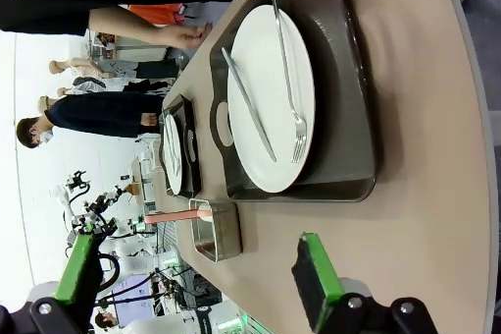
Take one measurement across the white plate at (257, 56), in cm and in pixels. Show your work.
Real size ≈ 25.5 cm
Edges: (271, 6), (271, 192)
Apparent size = 192 - 6 = 186 px
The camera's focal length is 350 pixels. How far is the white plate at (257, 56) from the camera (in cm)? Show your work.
Distance from the camera = focal length × real size / apparent size = 350 × 25.5 / 186 = 48.0 cm
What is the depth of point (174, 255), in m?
2.317
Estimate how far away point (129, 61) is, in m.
4.380
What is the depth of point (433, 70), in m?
0.241
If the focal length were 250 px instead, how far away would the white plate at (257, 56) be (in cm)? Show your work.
Distance from the camera = focal length × real size / apparent size = 250 × 25.5 / 186 = 34.3 cm
